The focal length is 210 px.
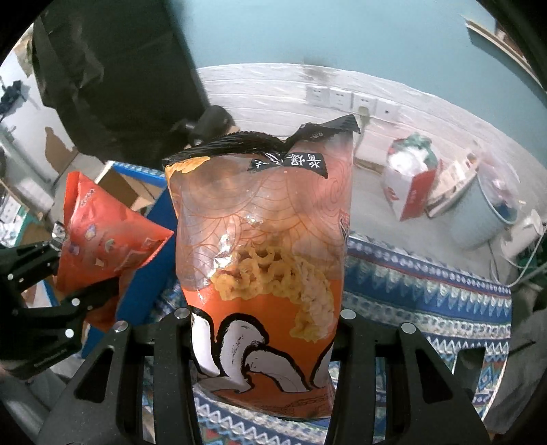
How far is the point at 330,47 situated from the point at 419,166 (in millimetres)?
461

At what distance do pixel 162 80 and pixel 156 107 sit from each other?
0.117m

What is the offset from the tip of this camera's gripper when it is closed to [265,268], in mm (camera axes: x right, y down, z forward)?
(-1, -22, -65)

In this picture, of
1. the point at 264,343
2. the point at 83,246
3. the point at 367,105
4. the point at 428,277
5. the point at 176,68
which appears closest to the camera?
the point at 264,343

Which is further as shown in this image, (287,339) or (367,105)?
(367,105)

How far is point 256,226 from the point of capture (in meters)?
0.068

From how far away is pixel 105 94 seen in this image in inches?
17.94

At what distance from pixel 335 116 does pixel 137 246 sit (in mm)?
795

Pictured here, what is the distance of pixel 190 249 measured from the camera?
0.246 feet

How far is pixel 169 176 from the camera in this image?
0.288 ft

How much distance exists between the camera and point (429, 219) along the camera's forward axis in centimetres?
65.5

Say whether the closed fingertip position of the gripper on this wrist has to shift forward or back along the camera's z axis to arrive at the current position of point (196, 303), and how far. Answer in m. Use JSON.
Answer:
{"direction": "back", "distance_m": 0.061}

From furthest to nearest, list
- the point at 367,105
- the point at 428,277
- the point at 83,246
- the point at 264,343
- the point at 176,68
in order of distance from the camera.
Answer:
the point at 176,68, the point at 367,105, the point at 428,277, the point at 83,246, the point at 264,343

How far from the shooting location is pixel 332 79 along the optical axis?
1.881 ft

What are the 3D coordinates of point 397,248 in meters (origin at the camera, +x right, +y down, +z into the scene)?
(0.200, 0.040, 0.270)

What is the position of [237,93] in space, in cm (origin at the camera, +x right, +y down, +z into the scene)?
(-12.2, -56.1, 80.2)

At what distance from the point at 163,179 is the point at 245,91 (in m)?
0.702

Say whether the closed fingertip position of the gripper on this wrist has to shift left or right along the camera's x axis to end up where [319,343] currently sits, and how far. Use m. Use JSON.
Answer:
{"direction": "right", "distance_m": 0.017}

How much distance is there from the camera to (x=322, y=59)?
1.721 ft

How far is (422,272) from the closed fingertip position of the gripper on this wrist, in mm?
264

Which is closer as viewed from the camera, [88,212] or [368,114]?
[88,212]

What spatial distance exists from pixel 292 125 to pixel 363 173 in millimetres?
367

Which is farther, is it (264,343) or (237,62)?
(237,62)

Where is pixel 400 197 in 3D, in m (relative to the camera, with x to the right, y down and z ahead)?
(0.441, -0.079, 0.582)

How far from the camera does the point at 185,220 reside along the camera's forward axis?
80 millimetres

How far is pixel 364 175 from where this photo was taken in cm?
80.6

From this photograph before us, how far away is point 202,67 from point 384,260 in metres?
0.979
